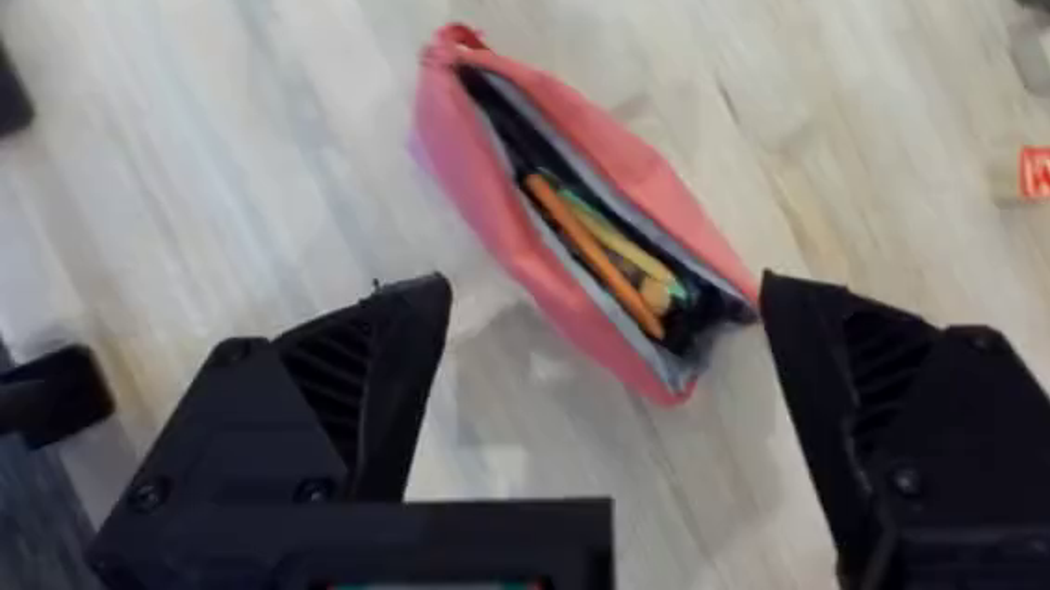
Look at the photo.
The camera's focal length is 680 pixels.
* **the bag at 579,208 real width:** 9.7 centimeters.
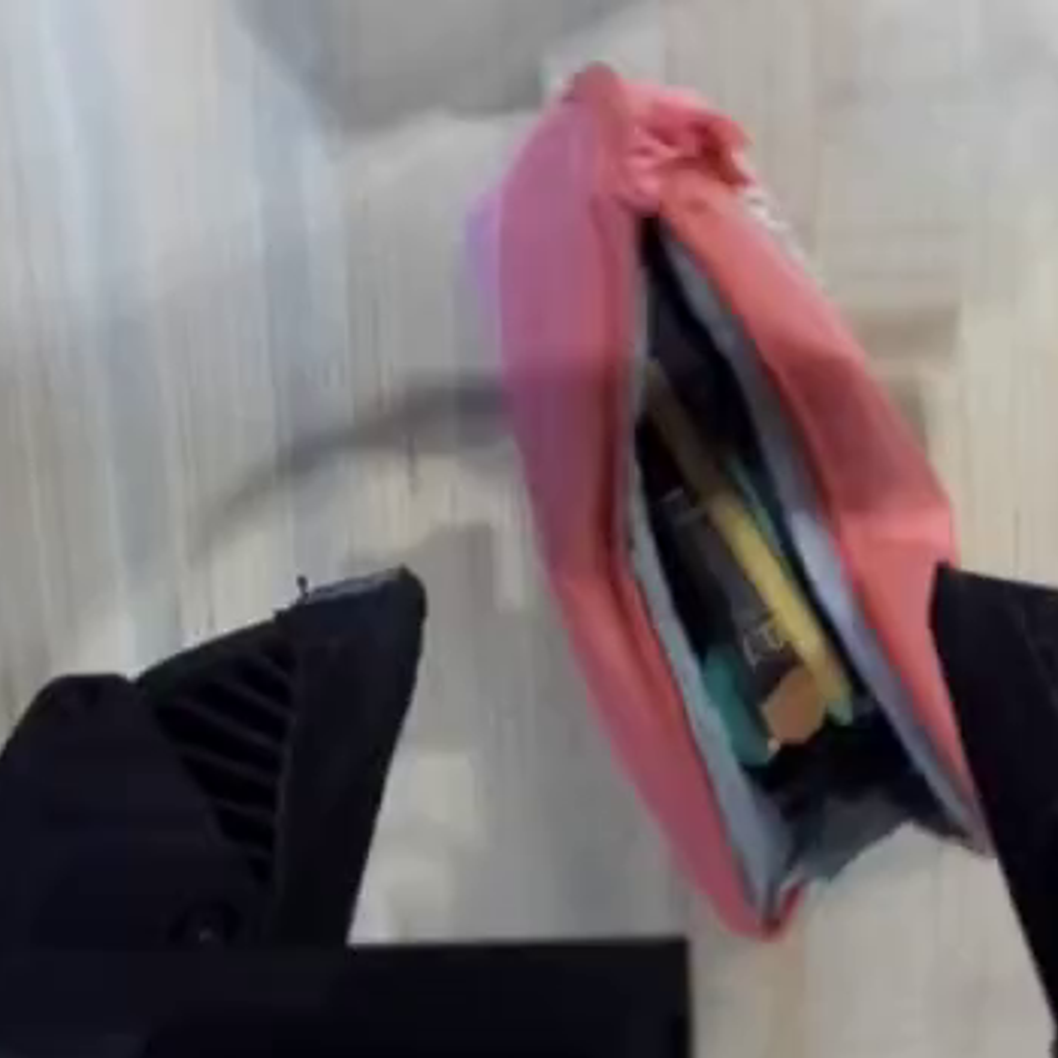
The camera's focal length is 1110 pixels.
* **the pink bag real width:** 9.4 centimeters.
